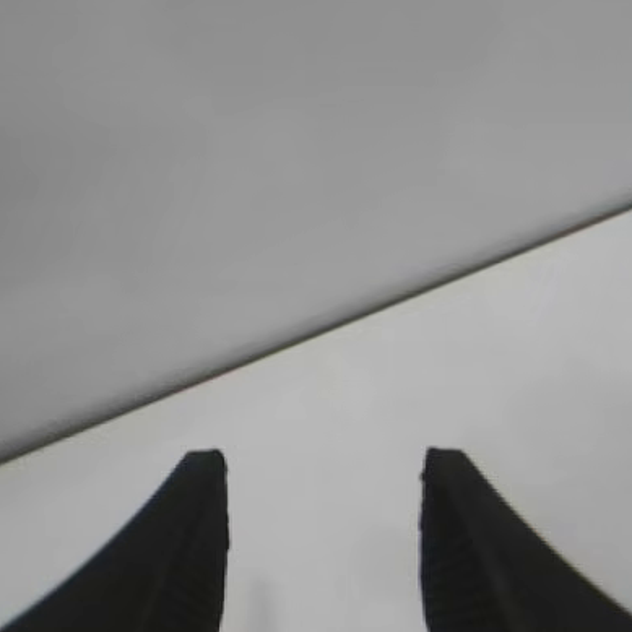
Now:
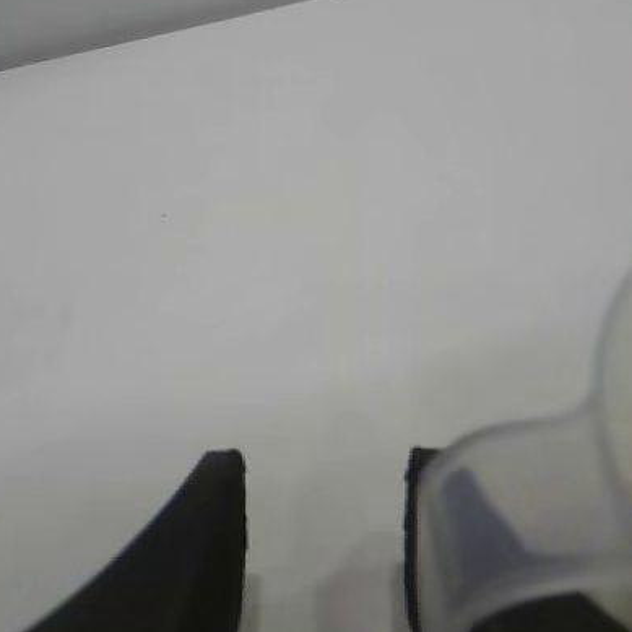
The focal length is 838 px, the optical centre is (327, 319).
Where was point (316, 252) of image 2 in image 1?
out of view
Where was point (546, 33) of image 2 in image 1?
[272, 475]
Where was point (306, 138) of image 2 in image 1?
out of view
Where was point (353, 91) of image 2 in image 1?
hidden
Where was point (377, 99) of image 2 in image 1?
hidden
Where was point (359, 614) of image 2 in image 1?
out of view
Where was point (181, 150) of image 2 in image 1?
out of view
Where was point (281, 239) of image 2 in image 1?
out of view
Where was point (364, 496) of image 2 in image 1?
out of view
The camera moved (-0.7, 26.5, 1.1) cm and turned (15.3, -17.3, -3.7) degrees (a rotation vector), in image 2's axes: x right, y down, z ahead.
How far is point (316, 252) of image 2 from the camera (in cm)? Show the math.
Same point in image 1: out of view, so can't triangulate
Estimated depth ≈ 24.0 cm
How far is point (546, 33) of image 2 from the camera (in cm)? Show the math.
Same point in image 1: (272, 475)
Lens distortion: small
Without the rotation = (272, 475) rotated by (-15.3, 17.3, 3.7) degrees = (518, 738)
Shift in y = 738 - 33 = 705 px
Pixels from centre = 738 - 319 = 419 px
Depth = (focal length · move down - pixels from centre · move ahead) / shift = (838 · 26.5 - 419 · 1.1) / 705 = (22207 - 460.9) / 705 = 21746.1 / 705 = 30.8 cm
